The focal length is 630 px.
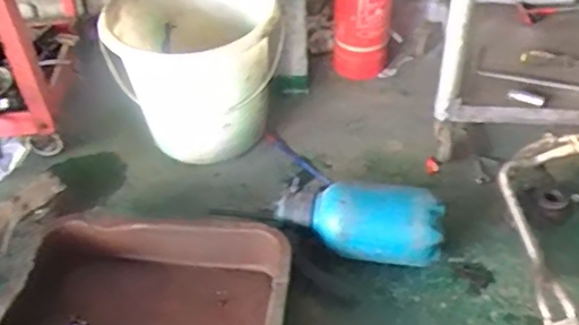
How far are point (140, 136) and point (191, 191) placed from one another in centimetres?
21.2

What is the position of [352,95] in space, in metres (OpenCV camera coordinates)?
(0.144, -0.154, 1.450)

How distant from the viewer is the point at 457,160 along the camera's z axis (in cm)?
128.2

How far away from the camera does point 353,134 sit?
138.5 cm

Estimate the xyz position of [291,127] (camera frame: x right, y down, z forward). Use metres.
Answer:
(0.004, -0.077, 1.383)

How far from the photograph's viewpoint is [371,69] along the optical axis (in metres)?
1.490

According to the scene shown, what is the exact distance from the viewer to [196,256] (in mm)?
1097

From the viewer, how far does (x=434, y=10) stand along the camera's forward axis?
147.7 cm

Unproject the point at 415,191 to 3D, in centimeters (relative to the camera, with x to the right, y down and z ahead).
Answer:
(20.7, 4.8, 104.6)

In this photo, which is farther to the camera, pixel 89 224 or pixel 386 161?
pixel 386 161

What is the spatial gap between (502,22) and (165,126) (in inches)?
30.61

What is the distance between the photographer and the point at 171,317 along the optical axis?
1041 mm

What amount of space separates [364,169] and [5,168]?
0.707m

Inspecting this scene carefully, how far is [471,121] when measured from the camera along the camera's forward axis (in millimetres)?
1252

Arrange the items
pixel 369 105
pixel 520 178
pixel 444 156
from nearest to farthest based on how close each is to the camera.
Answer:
pixel 520 178, pixel 444 156, pixel 369 105

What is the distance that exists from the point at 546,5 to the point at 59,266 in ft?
3.872

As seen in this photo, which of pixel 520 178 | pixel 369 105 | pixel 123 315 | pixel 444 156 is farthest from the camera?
pixel 369 105

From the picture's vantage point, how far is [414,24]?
1.511m

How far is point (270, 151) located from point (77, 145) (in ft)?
1.352

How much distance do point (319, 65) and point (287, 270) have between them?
0.740m

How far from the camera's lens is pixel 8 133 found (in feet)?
4.086

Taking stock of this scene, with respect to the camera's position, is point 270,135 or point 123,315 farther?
point 270,135

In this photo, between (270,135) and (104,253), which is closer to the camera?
(104,253)
